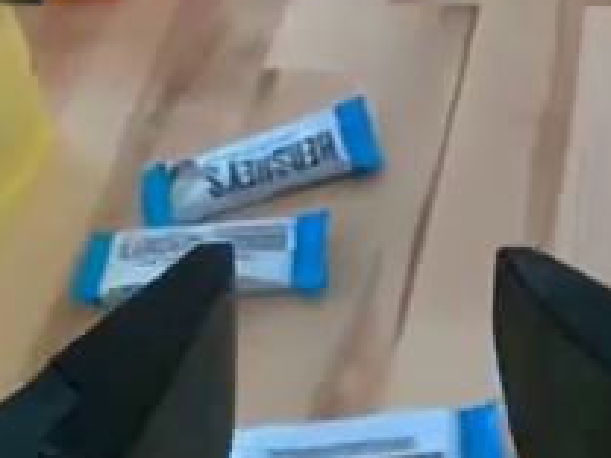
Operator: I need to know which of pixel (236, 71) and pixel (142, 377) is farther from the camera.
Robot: pixel (236, 71)
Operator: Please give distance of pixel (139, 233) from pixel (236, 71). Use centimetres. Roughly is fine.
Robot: 10
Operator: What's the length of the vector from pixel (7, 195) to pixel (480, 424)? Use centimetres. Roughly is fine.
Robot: 21
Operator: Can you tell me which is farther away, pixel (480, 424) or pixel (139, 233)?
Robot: pixel (139, 233)
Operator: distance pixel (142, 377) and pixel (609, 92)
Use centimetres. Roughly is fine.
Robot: 32
